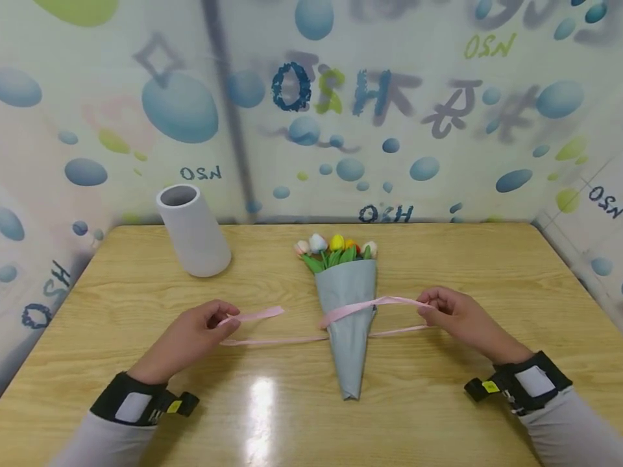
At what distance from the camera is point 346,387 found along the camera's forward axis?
0.452m

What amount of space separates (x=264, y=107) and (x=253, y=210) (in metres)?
0.259

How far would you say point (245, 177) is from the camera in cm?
63.3

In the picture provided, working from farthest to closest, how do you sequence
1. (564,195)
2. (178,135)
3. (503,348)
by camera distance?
(564,195)
(178,135)
(503,348)

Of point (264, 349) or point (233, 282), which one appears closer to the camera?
point (264, 349)

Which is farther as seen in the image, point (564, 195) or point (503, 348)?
point (564, 195)

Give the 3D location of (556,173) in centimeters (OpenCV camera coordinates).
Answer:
(49.6, -13.5, 61.7)

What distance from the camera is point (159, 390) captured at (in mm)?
373

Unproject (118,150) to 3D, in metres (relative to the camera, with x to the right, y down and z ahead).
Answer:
(-0.362, -0.172, 0.582)

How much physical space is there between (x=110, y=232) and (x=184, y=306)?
0.996 feet

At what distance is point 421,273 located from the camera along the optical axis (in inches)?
24.71

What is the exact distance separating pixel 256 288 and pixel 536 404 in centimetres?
45.6

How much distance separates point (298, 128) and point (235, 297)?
0.369 meters

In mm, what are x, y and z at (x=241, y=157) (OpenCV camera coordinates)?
(-134, -162, 593)

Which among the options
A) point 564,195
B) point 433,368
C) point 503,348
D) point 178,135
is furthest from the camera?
point 564,195

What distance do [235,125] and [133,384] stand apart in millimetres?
449

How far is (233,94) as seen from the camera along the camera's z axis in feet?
1.638

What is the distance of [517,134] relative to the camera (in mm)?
560

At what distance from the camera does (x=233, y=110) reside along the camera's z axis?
0.522 metres

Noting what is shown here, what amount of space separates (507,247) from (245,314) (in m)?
0.575

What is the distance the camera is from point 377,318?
0.549 m

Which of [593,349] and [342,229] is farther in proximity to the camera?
[342,229]

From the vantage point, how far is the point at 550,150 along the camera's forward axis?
0.570 metres
